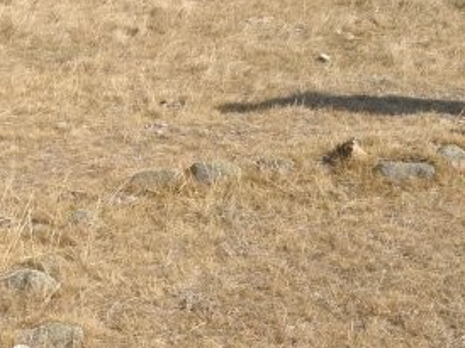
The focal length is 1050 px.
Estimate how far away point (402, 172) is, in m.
5.945
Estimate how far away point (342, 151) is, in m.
6.098
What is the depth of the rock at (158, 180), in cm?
577.3
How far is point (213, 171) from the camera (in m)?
5.832
